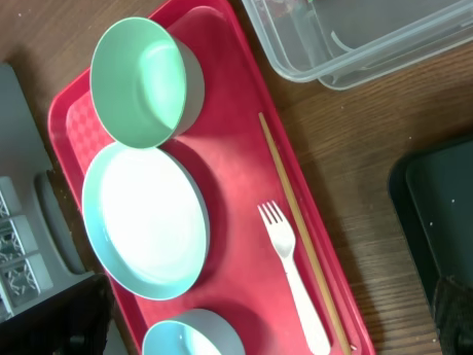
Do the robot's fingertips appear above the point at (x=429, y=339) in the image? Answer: yes
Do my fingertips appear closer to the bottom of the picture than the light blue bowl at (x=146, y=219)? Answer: yes
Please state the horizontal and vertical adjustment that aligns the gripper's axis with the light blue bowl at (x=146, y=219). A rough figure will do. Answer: 0.15 m left / 0.14 m down
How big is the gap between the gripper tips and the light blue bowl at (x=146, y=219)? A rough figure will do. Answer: roughly 0.33 m
